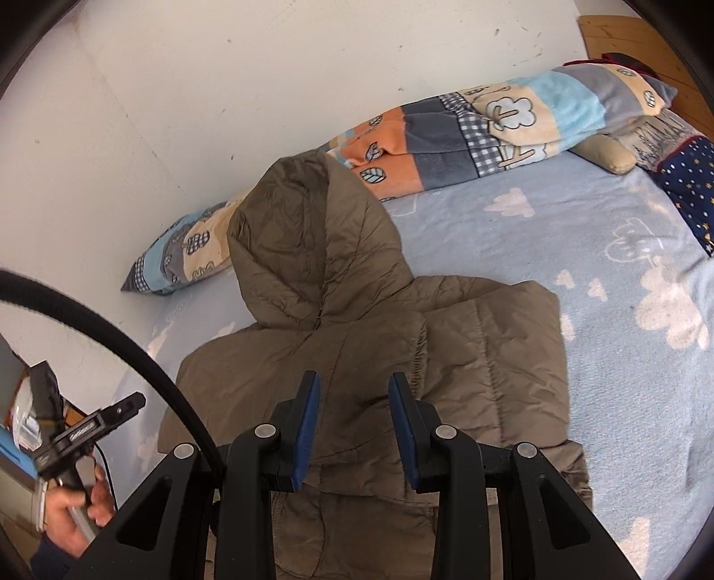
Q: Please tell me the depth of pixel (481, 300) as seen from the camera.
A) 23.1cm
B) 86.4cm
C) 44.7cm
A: A
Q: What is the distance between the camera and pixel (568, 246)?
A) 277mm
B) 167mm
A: A
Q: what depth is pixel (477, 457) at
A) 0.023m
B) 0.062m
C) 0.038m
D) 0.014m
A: B
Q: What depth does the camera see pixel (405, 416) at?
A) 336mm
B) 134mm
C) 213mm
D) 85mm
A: D
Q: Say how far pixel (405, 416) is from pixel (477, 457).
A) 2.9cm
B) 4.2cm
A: A
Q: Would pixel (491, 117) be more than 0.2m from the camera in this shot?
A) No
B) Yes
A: B
